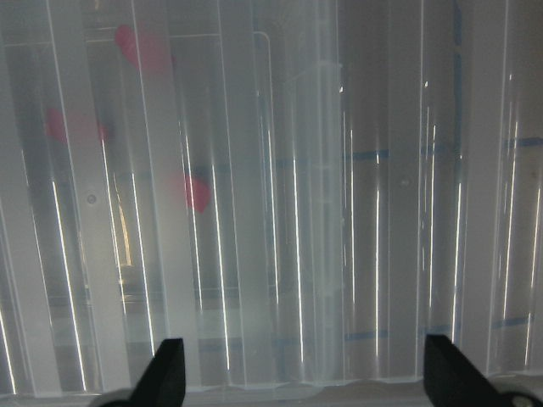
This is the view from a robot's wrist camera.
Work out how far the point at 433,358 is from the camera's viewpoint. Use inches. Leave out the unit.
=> 5.4
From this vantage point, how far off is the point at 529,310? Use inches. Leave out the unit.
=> 20.8
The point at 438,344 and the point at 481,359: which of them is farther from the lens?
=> point at 481,359
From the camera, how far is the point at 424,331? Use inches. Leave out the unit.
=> 20.8
